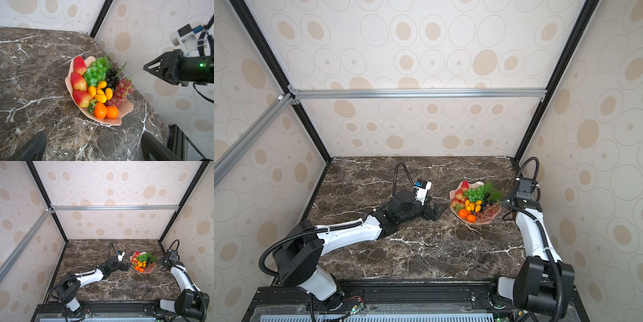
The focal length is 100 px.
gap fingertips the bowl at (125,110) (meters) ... 0.261
